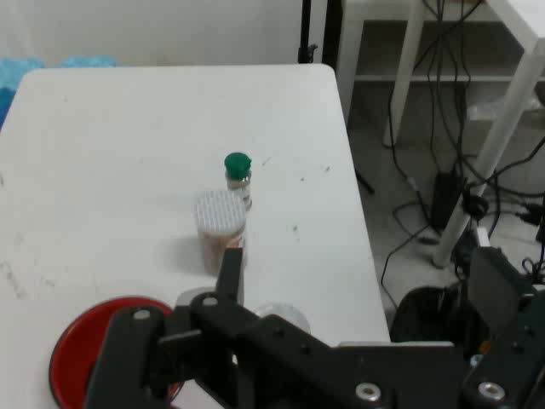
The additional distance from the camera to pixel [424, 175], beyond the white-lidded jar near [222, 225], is 0.947 metres.
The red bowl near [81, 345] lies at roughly 0.616 metres from the camera.
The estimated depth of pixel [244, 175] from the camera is 0.721 metres.
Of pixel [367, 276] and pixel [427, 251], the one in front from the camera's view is pixel [367, 276].
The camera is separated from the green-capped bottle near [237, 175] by 0.717 metres.
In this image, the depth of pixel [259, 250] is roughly 0.745 metres.
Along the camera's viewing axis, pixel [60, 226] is 0.767 metres out.
